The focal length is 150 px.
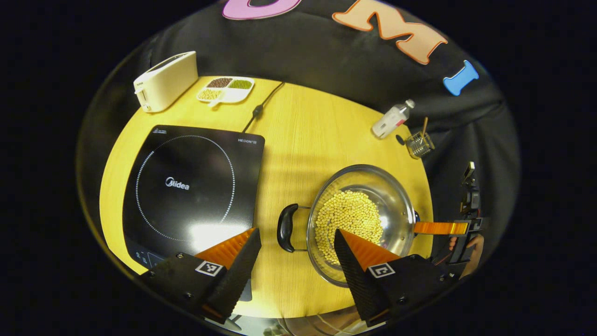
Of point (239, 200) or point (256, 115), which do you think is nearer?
point (239, 200)

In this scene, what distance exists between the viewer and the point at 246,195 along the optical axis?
0.667ft

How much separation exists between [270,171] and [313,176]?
87 millimetres

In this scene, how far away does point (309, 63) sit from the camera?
0.33 m

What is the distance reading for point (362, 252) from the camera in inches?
3.62

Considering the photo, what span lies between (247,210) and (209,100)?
331 millimetres

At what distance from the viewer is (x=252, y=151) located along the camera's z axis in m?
0.24

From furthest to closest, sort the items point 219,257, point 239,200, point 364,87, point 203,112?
1. point 364,87
2. point 203,112
3. point 239,200
4. point 219,257

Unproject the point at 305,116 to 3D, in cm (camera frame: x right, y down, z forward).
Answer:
(1.8, -16.4, 37.4)

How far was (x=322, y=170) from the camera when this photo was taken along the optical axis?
0.31 m

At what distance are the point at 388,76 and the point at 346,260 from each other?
1.824 ft

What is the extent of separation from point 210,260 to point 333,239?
232mm

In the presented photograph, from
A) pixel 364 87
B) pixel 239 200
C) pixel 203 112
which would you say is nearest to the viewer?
pixel 239 200

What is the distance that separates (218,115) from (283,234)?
32.7cm

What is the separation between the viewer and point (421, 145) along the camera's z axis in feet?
1.29

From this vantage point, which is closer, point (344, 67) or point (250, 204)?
point (250, 204)

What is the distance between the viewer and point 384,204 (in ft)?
0.96

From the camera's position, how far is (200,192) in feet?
0.59

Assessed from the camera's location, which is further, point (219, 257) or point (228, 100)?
point (228, 100)

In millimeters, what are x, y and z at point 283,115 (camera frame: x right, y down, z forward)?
(-39, -161, 357)

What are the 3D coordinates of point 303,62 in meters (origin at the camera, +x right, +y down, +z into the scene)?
(0.013, -0.364, 0.332)

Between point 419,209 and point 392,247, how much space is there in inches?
8.42

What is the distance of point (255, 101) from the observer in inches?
13.72
